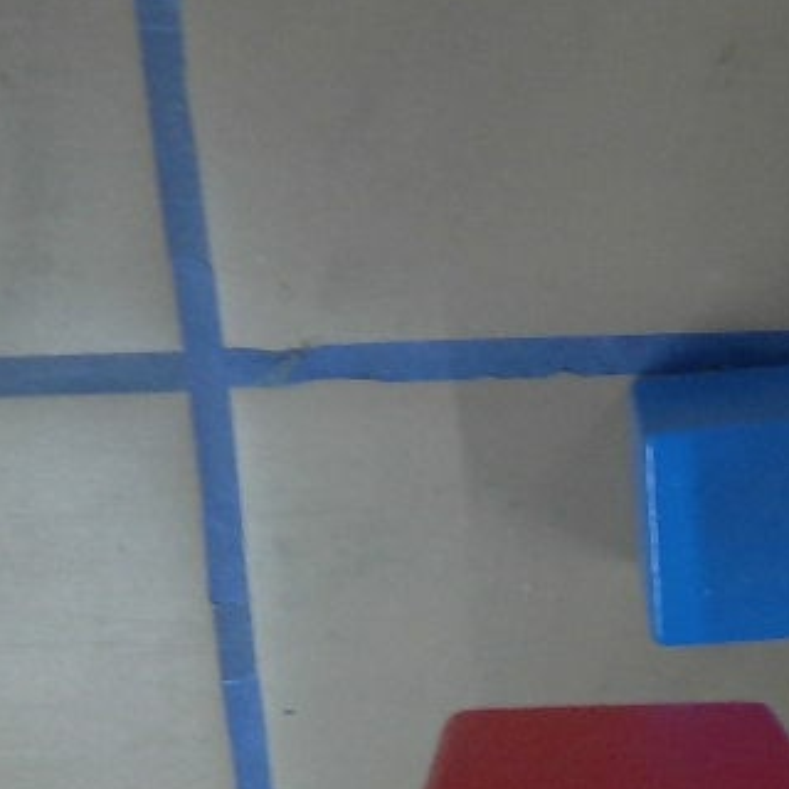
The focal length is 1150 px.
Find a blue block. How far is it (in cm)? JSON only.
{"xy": [760, 462], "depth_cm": 23.4}
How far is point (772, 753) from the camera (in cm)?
15.4
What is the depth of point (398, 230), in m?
0.266
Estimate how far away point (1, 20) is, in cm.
25.2
